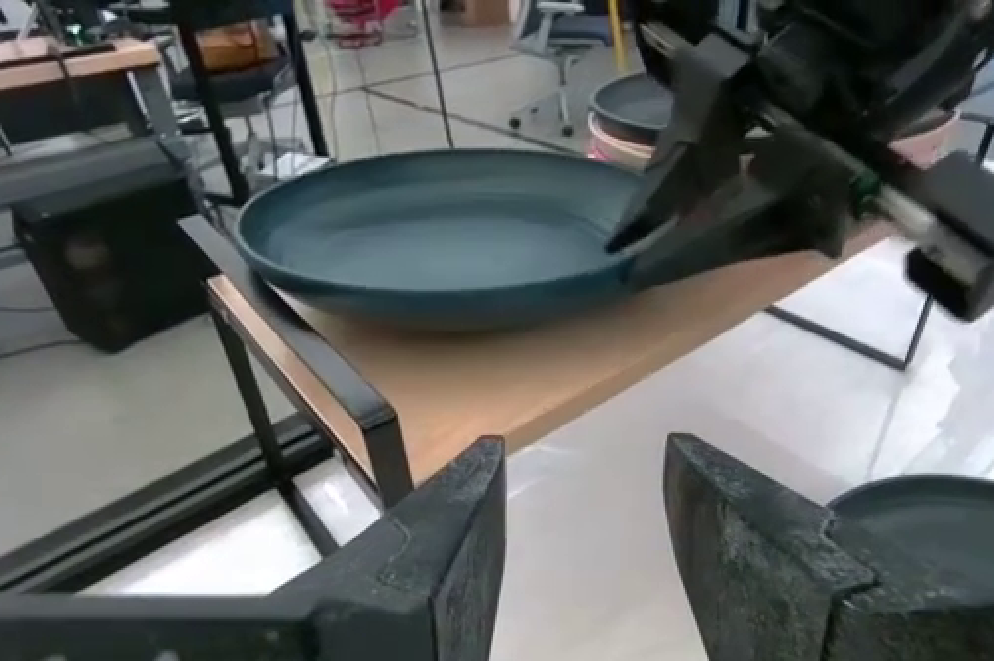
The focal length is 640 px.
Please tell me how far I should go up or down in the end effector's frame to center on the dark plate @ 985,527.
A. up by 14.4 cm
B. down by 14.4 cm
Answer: B.
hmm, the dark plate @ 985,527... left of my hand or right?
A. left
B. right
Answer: B.
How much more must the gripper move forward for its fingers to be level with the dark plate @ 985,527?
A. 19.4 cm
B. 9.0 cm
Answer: A.
